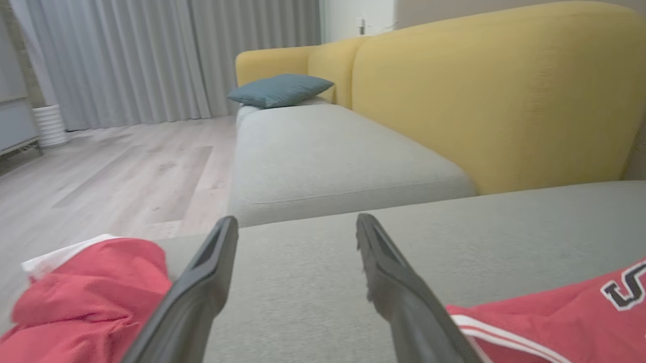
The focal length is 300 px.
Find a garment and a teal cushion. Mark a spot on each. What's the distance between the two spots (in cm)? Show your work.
Garment: pixel (579, 333), depth ≈ 20.1 cm
Teal cushion: pixel (277, 89), depth ≈ 168.2 cm
Gap across the image ≈ 76.3 cm
Depth gap = 168.2 − 20.1 = 148.1 cm
Total distance = √(gap across the image² + depth gap²) = √(76.3² + 148.1²) = 166.6 cm
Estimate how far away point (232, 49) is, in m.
3.421
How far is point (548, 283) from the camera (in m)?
0.288
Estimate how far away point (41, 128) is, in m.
2.645
